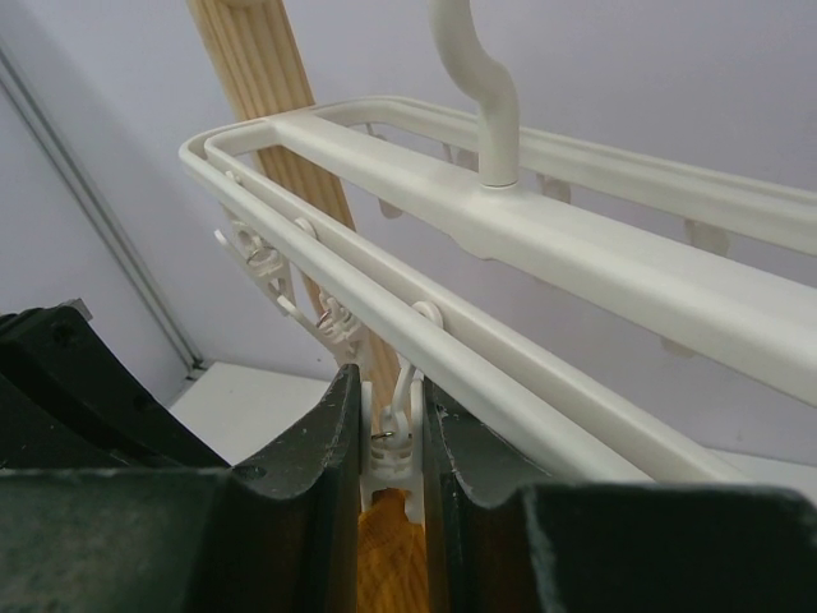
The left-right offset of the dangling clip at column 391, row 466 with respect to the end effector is 1mm to the left.
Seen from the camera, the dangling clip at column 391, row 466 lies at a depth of 134mm.
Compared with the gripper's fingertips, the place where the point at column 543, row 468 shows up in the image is lower.
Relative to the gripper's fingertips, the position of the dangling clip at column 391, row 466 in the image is lower.
